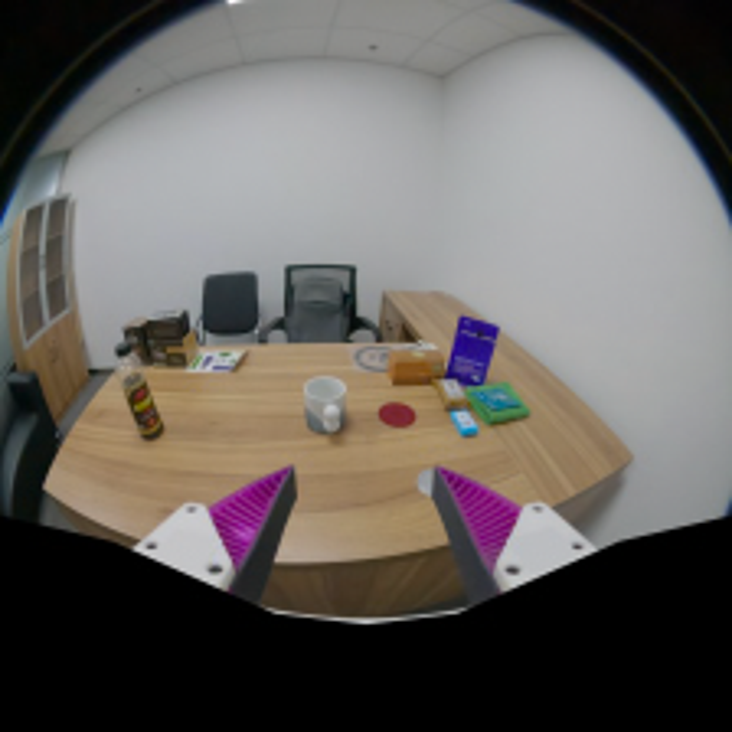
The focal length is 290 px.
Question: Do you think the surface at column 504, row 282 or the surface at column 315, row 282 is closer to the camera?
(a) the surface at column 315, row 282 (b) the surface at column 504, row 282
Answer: (b) the surface at column 504, row 282

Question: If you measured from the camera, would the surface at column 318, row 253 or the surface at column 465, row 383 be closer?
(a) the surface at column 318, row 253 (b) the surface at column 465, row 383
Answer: (b) the surface at column 465, row 383

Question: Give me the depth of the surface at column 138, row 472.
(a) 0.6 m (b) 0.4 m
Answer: (b) 0.4 m

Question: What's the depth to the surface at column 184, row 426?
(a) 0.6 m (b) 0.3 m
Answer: (a) 0.6 m

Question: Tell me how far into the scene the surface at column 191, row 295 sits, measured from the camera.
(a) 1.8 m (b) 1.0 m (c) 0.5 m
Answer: (a) 1.8 m

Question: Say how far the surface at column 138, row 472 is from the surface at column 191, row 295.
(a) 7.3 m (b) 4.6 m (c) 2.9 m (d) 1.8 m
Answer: (d) 1.8 m

